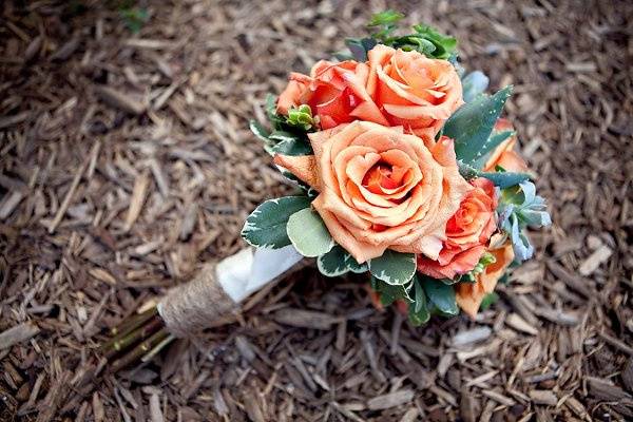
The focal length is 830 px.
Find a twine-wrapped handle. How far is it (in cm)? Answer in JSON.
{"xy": [195, 303], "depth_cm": 56.5}
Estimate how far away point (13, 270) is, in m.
0.610
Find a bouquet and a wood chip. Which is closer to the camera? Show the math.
Bouquet: at (373, 191), depth ~ 46.3 cm
Wood chip: at (305, 319), depth ~ 61.6 cm
Compare the depths: 46.3 < 61.6
Answer: bouquet
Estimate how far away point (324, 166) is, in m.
0.460
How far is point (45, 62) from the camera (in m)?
0.697
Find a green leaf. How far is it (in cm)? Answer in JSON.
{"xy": [475, 123], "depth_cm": 51.3}
